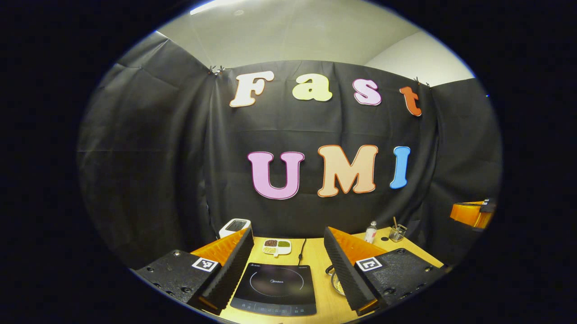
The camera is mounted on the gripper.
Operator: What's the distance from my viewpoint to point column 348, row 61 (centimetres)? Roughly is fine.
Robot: 74 cm, roughly.
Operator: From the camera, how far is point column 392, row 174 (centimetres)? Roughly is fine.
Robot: The depth is 68 cm.
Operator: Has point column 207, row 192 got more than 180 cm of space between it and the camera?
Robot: no
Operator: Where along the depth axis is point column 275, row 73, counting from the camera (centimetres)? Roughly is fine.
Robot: It's roughly 76 cm from the lens.
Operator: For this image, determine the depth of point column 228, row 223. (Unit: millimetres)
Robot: That's 645 mm.
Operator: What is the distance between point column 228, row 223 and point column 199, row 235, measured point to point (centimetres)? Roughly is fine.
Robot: It comes to 27 cm.
